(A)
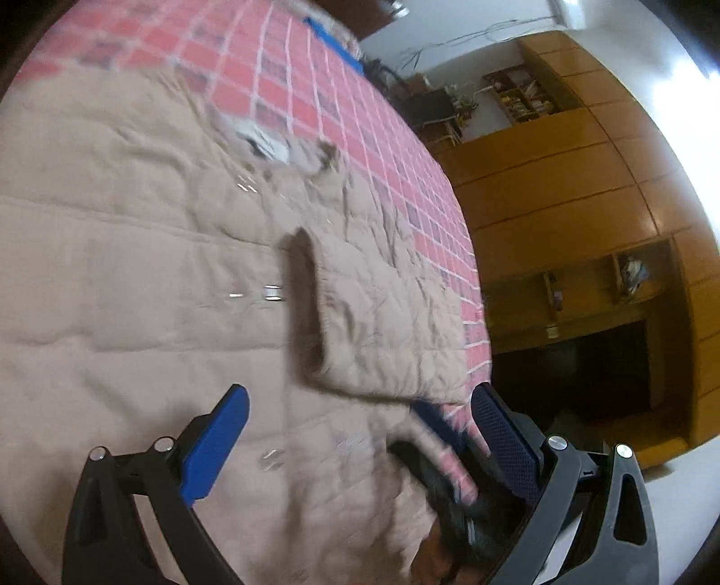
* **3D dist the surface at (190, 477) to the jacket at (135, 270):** 9.2 cm.
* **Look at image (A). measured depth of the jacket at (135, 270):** 9.6 cm.
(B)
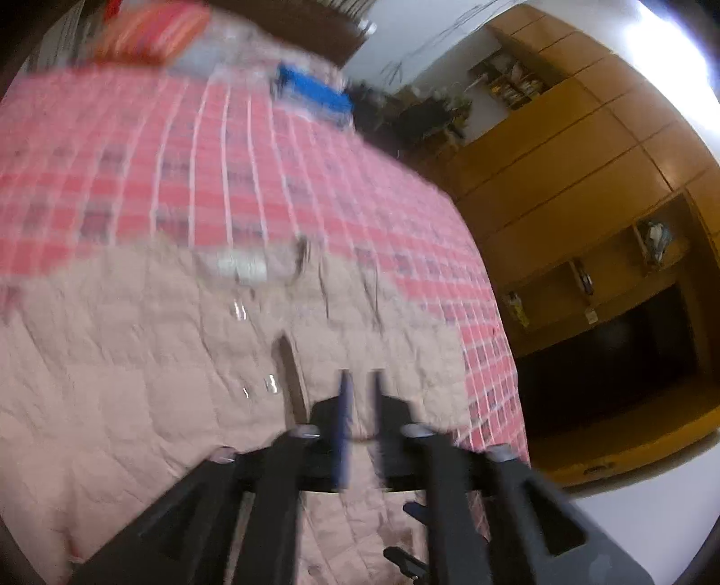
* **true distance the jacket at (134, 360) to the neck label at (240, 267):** 14.6 cm.
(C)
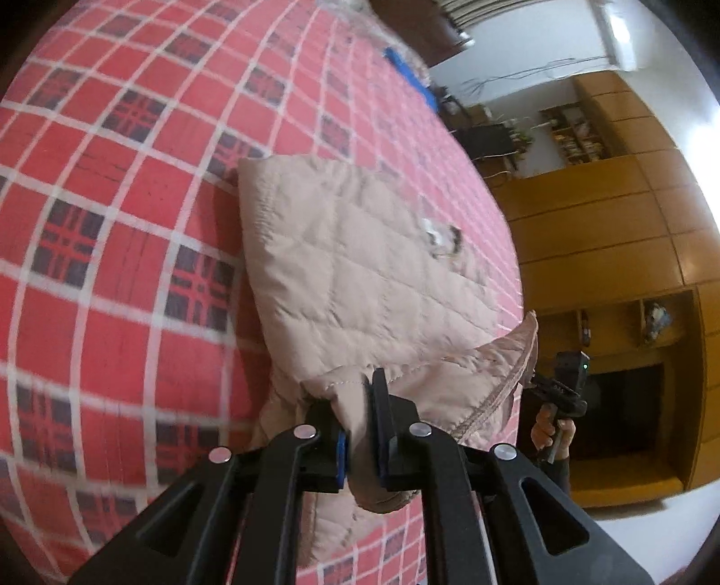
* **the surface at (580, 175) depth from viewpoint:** 140.0 cm.
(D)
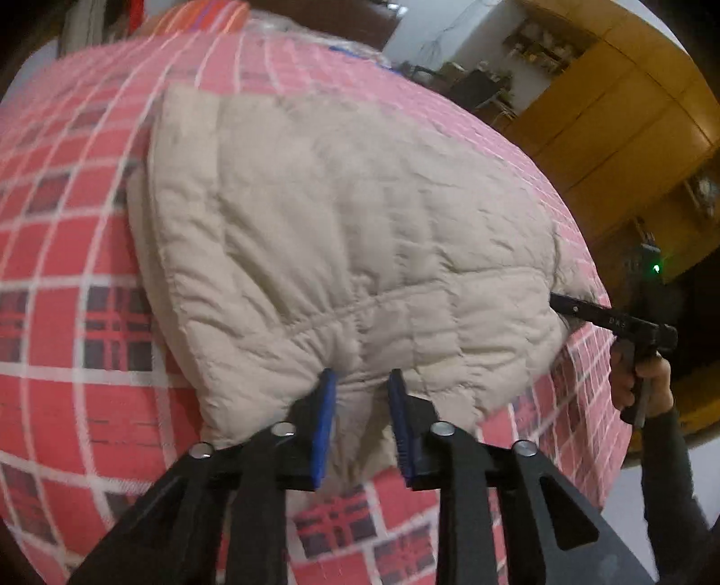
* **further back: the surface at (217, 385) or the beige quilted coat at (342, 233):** The beige quilted coat at (342, 233).
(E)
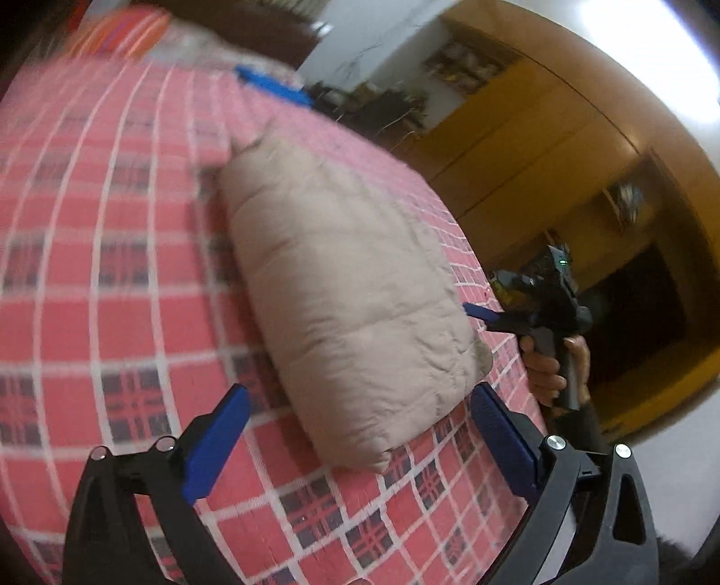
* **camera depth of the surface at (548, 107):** 110.4 cm.
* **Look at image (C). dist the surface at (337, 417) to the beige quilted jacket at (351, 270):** 12.6 cm.
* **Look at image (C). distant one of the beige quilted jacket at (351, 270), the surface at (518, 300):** The surface at (518, 300).
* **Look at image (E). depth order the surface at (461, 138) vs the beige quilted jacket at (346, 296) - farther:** The surface at (461, 138).
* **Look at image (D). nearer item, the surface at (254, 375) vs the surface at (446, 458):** The surface at (446, 458).
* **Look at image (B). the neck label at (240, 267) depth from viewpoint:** 26.9 cm.
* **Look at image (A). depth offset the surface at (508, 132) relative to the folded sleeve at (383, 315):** 125.0 cm.
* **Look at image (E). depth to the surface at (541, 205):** 126.9 cm.
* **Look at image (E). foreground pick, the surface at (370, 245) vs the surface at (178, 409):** The surface at (178, 409).
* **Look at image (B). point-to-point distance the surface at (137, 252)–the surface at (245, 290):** 11.8 cm.
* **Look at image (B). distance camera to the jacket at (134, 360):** 15.5 cm.
